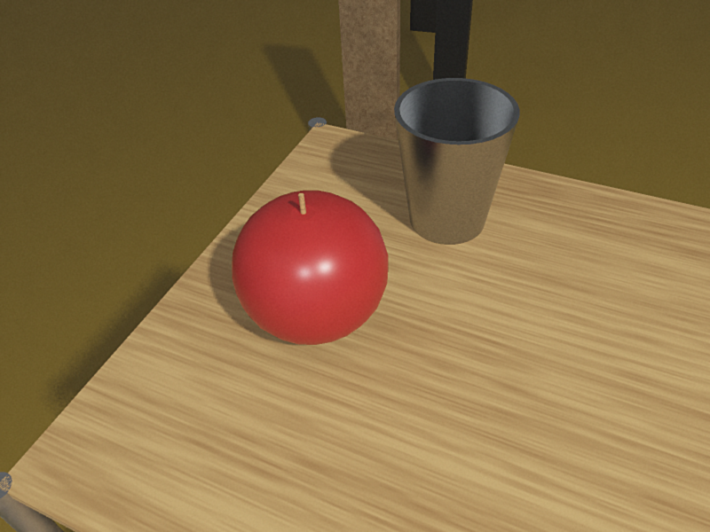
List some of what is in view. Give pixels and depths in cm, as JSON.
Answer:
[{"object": "cup", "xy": [453, 168], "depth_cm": 31.7}]

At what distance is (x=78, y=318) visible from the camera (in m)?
1.930

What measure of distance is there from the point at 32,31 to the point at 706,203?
3421mm

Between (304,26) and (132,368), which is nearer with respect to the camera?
(132,368)

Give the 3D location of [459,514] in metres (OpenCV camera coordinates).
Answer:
(0.043, 0.102, 0.254)

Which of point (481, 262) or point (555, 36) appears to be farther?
point (555, 36)

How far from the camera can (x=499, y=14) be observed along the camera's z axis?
3.309 m

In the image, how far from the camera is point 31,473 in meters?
0.275

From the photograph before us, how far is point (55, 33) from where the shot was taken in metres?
3.386

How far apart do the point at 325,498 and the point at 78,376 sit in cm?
171.6

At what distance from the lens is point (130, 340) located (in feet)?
1.068

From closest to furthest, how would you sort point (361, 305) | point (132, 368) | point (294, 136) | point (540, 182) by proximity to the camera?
point (361, 305)
point (132, 368)
point (540, 182)
point (294, 136)

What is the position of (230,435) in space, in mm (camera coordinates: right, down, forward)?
(-57, 78, 284)

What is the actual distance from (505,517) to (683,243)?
20.2cm

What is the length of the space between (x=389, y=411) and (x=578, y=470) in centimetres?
8.5

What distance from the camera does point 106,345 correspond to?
1.851m

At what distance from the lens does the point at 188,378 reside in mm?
307

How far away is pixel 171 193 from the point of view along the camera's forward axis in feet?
7.709
